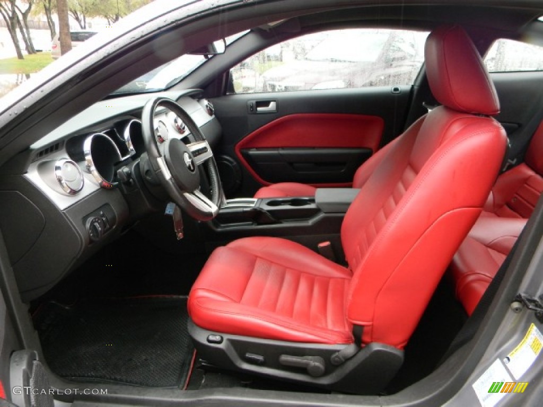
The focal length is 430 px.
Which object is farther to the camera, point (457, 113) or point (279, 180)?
point (279, 180)

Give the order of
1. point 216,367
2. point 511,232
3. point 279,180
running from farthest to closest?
point 279,180 → point 511,232 → point 216,367

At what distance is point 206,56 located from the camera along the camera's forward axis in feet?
8.12

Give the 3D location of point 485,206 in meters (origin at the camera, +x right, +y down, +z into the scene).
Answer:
(1.07, 0.01, 2.14)

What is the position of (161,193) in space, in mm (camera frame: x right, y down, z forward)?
(-405, -38, 1597)

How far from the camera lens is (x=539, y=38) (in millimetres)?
1612

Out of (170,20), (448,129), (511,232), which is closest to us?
(170,20)

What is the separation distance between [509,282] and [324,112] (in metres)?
1.89

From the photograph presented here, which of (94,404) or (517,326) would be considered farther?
(94,404)

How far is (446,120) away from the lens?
121 centimetres

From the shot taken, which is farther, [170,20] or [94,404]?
[94,404]

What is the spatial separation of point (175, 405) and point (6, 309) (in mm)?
510

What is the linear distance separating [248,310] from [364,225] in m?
0.54

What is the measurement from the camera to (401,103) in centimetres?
265

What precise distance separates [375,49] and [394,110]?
39cm

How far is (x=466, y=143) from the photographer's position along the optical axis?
105cm

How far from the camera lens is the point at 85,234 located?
1.32 m

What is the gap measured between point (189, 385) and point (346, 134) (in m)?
1.77

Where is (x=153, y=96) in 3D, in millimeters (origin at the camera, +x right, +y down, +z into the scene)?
(-603, -548, 2205)

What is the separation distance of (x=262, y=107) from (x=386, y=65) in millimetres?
804

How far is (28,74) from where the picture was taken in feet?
3.51

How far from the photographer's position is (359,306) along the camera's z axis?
3.82ft

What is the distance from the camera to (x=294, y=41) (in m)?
2.39
